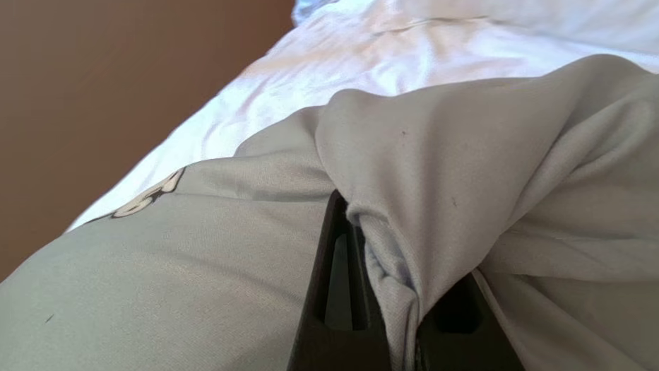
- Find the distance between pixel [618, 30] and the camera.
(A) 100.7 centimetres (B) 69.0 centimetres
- (B) 69.0 centimetres
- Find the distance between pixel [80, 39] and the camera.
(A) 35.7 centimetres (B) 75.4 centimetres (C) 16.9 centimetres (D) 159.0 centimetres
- (D) 159.0 centimetres
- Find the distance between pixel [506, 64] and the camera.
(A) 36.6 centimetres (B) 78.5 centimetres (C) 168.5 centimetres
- (B) 78.5 centimetres
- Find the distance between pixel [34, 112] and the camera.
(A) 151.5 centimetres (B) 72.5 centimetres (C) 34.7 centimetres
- (A) 151.5 centimetres
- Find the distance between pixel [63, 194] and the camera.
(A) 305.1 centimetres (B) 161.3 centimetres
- (B) 161.3 centimetres
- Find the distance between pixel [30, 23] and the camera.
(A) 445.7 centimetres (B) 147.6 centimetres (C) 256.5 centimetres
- (B) 147.6 centimetres
